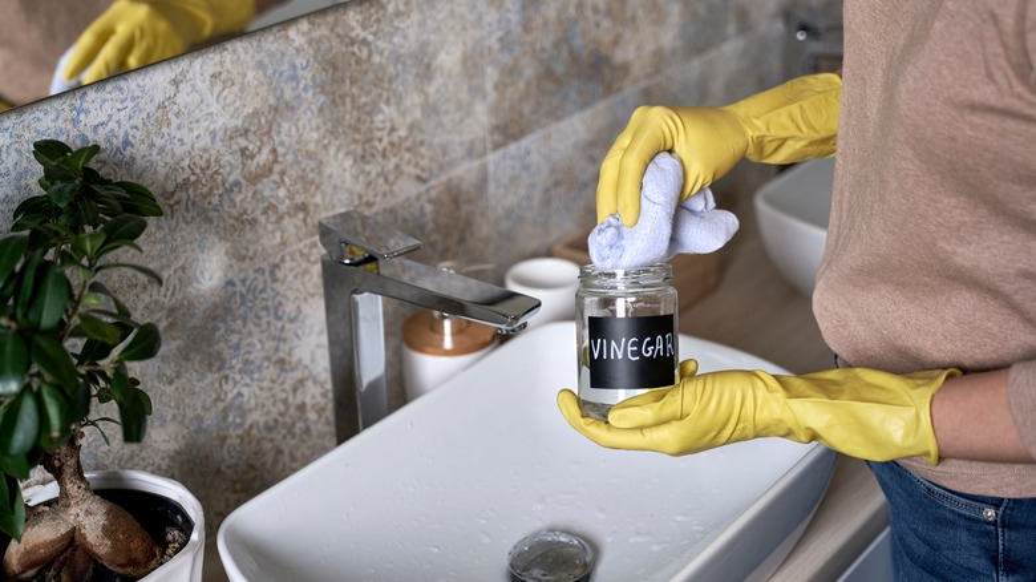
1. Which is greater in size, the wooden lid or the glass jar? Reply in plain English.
In real life, the glass jar.
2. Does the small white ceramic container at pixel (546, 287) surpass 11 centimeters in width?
No
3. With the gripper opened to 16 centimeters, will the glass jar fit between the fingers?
Yes
